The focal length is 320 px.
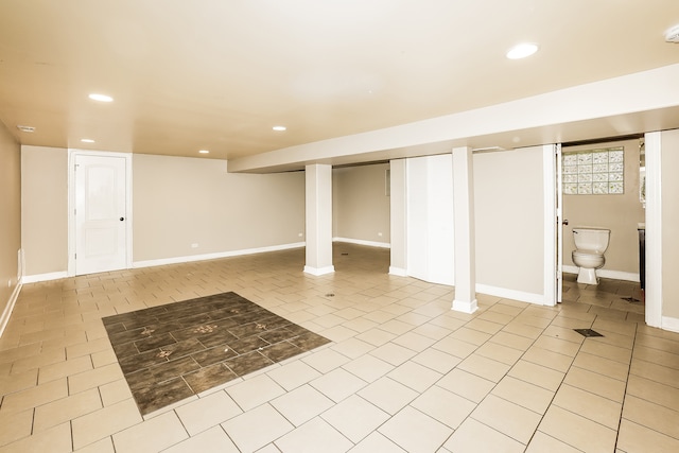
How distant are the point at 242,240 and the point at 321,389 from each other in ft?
20.8

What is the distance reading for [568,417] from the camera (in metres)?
2.06

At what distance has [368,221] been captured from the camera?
962cm

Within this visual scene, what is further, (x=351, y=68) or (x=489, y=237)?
(x=489, y=237)

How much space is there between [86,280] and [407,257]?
5.80m

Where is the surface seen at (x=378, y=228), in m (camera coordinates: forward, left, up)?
(9.34, -1.14, -0.06)

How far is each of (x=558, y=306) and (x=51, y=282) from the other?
26.2ft

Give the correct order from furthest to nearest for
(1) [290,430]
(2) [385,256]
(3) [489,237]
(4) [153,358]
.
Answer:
(2) [385,256] → (3) [489,237] → (4) [153,358] → (1) [290,430]

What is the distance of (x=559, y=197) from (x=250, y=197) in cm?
665

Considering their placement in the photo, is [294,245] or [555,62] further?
[294,245]

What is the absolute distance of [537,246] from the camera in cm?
426

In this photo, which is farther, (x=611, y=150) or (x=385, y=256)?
(x=385, y=256)

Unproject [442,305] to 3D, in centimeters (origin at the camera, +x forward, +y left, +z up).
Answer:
(429, -139, -106)

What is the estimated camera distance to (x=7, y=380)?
8.33 feet

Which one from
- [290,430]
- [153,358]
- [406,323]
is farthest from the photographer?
[406,323]

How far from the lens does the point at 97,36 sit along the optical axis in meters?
1.84

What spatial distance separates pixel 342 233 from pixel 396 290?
221 inches

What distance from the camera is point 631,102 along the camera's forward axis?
2412 millimetres

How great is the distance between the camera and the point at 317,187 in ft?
19.7

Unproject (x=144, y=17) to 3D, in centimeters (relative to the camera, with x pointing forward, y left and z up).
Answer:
(165, 101, 108)

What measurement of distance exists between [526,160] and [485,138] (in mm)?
1259

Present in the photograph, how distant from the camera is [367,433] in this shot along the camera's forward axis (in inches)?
76.4

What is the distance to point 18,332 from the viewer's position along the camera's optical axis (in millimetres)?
3465
